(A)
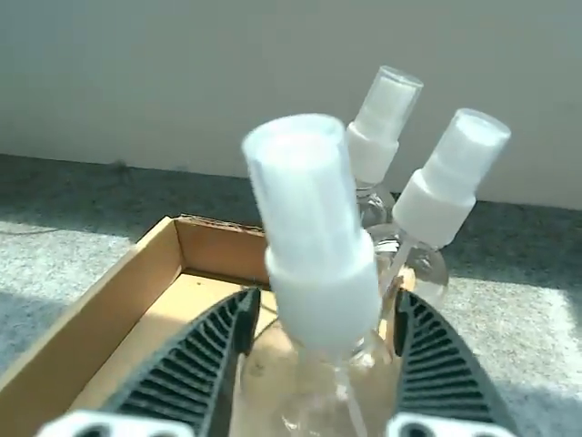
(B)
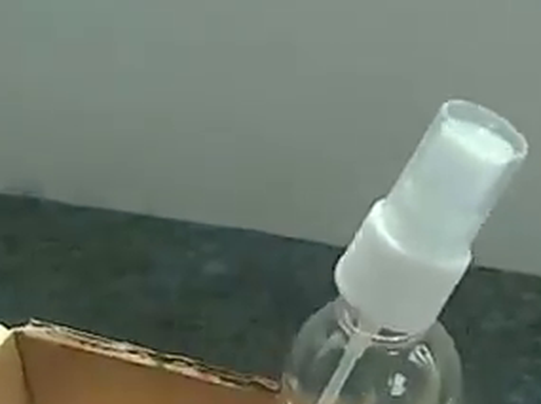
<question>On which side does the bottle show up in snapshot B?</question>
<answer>Right.</answer>
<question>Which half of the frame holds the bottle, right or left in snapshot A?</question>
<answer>Right.</answer>
